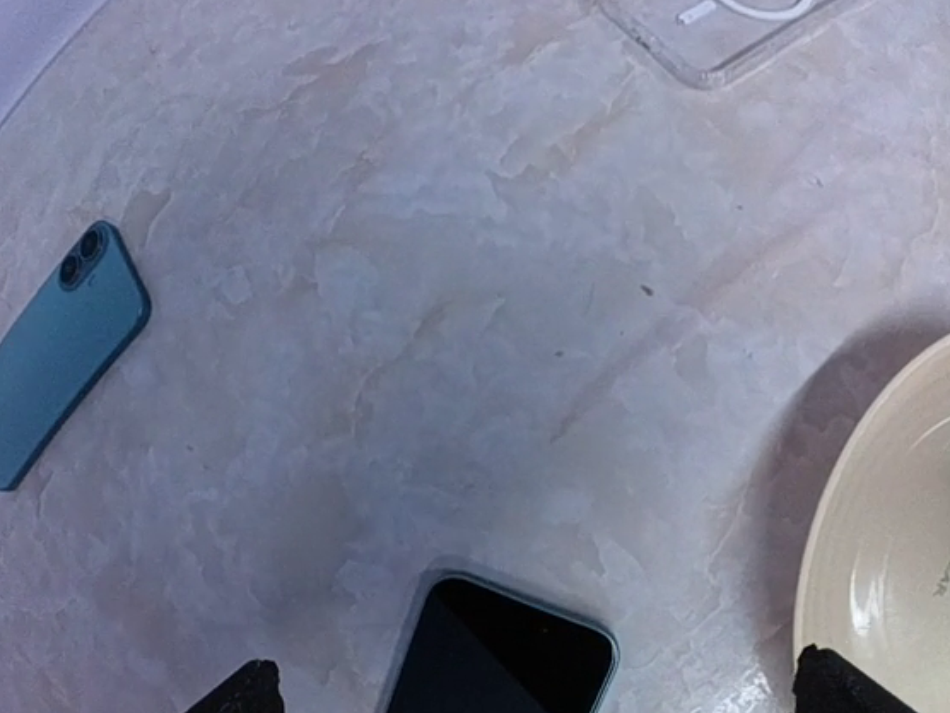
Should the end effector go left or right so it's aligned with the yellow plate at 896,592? right
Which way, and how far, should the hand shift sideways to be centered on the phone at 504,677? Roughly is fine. 10 mm to the left
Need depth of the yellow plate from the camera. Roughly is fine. roughly 188 mm
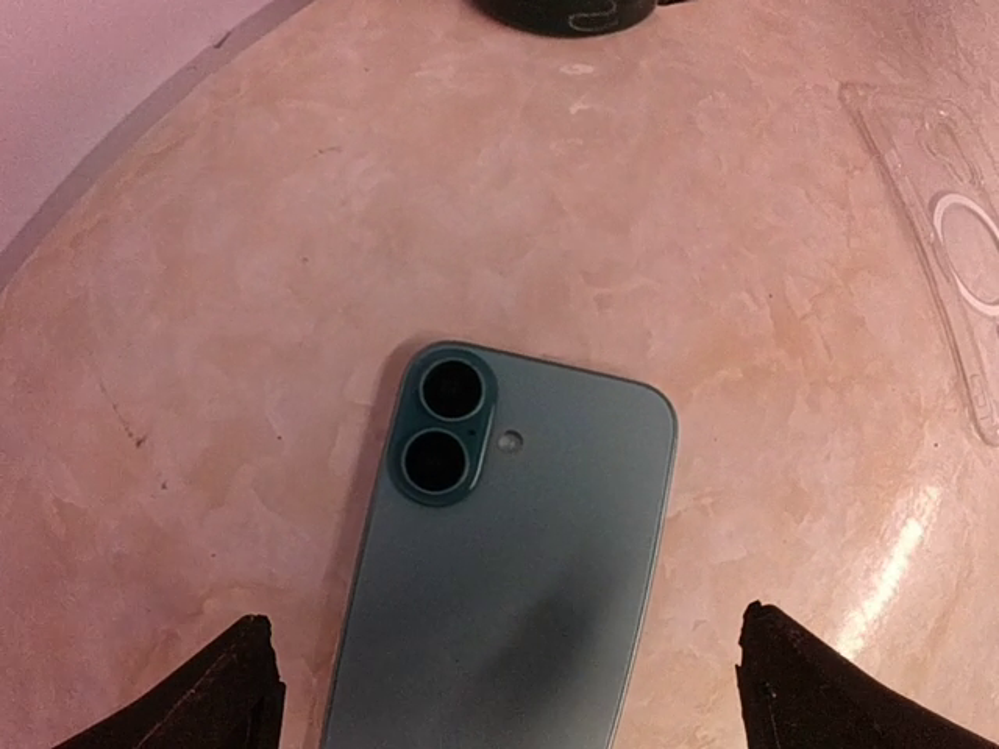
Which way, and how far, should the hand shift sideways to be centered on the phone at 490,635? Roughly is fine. 4 mm to the left
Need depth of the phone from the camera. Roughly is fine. roughly 120 mm
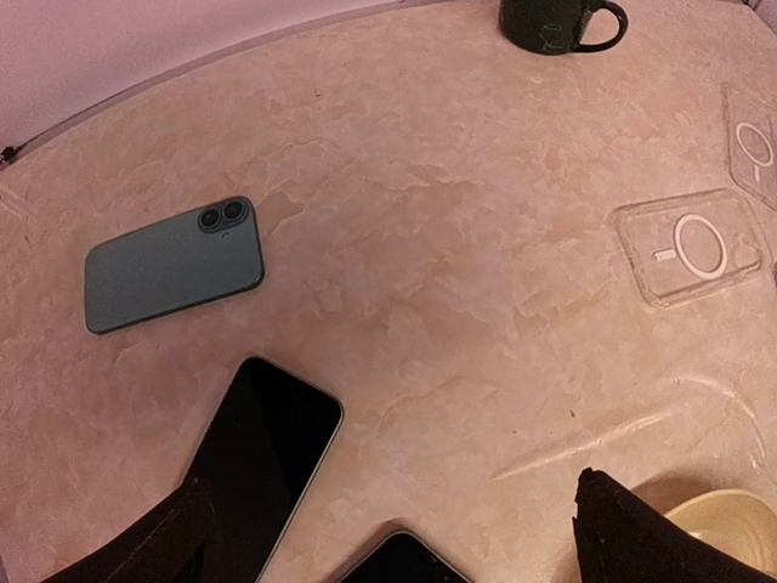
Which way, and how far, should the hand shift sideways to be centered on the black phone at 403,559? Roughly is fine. 7 mm to the right
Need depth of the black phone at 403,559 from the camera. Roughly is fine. roughly 212 mm
